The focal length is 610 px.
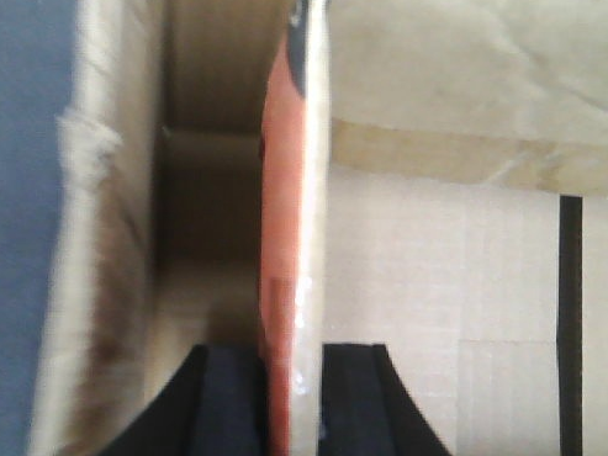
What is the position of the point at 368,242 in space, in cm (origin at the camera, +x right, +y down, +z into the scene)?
(2.7, 0.6, 26.0)

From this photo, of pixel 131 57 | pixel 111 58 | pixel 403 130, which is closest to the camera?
pixel 111 58

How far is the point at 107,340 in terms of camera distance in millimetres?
118

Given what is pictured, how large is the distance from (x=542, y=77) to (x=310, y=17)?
0.257ft

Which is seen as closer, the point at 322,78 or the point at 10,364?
the point at 322,78

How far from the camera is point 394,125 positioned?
7.34 inches

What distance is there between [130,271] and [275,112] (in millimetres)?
62

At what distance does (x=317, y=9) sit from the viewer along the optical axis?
102 mm

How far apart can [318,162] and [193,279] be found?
189 millimetres

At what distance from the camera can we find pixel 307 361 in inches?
3.22

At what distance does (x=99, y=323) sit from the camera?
4.31 inches

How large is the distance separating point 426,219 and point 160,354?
0.417 ft

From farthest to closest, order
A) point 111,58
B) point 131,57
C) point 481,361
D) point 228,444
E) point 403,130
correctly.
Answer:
point 481,361 > point 403,130 > point 131,57 > point 111,58 > point 228,444

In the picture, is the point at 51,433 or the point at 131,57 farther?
the point at 131,57

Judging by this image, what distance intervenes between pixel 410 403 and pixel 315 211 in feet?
0.100

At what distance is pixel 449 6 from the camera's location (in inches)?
4.78

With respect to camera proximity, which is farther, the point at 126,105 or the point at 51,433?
the point at 126,105

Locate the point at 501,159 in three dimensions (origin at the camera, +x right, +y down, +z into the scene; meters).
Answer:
(0.069, -0.024, 0.218)

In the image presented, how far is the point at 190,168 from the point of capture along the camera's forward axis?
28.2 cm

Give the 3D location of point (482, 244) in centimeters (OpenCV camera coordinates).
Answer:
(7.8, 0.7, 27.1)

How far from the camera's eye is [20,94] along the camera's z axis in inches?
12.74

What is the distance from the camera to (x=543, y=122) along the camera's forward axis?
7.14 inches

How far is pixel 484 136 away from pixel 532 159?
3.3 cm
